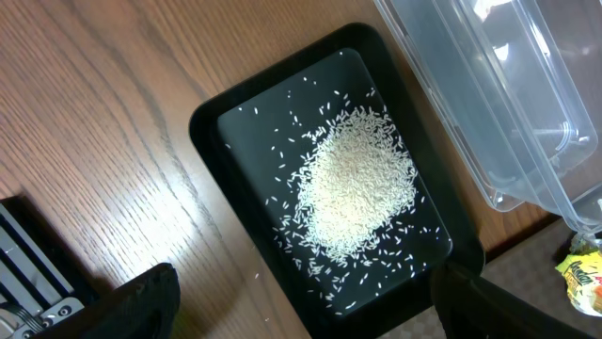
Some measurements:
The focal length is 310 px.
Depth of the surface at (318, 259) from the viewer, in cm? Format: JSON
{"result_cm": 32.0}
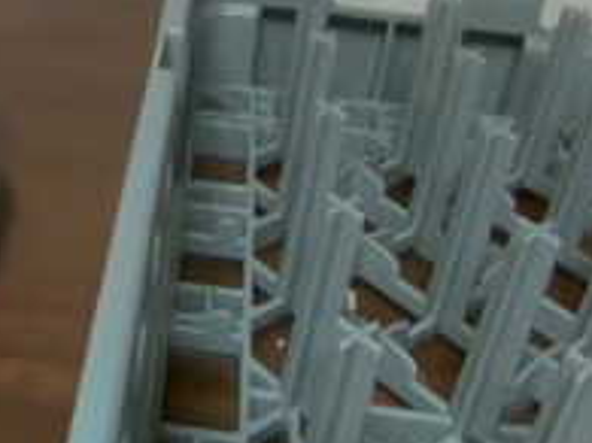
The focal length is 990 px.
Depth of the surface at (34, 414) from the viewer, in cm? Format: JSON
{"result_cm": 31.2}
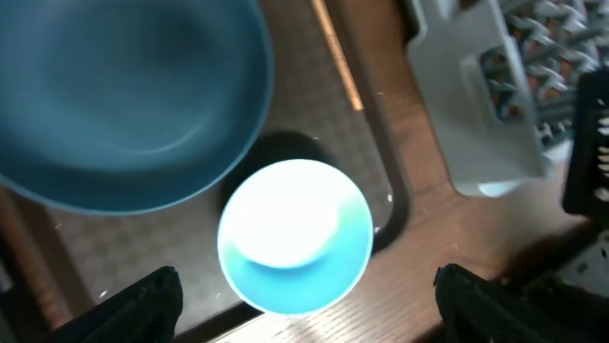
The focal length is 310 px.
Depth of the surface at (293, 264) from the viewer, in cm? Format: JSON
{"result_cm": 27.7}
